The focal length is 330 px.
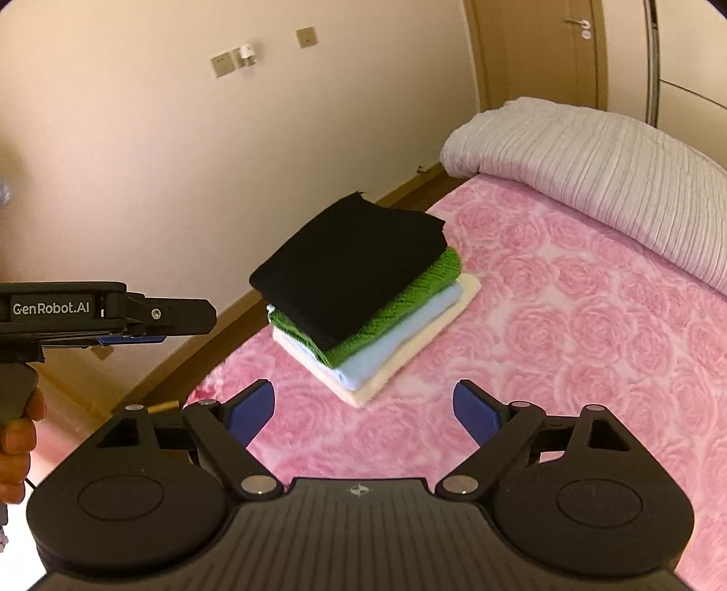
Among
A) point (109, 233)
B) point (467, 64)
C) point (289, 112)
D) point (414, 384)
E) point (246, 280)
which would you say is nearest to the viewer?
point (414, 384)

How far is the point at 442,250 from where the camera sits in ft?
1.587

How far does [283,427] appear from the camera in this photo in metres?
0.492

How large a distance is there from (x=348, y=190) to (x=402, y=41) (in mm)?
891

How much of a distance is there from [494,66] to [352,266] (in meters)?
2.098

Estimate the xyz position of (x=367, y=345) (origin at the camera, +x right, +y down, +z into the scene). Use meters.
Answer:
(0.009, 0.055, 0.462)

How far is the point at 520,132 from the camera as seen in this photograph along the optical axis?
2.485ft

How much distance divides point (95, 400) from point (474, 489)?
166.7 centimetres

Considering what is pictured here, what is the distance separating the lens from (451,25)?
1461mm

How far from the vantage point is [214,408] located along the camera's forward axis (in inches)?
3.82

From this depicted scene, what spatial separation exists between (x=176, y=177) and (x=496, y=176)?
110.7 cm

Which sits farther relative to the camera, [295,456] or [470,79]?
[470,79]

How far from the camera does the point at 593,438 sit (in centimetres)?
7.5

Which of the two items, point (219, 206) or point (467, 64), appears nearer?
point (219, 206)

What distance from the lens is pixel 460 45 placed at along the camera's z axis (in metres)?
1.580

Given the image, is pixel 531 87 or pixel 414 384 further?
pixel 531 87

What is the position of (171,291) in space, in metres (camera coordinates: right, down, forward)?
(-0.794, -0.059, 1.255)

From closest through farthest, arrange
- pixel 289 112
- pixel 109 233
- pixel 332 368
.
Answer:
pixel 332 368 → pixel 109 233 → pixel 289 112

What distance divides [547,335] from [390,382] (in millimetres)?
286

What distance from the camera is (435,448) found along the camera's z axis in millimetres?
440

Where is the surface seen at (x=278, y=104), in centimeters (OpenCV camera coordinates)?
(-34.0, -82.5, 118.6)

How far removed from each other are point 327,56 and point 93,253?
126.5 centimetres

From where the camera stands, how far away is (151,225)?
108.6 cm
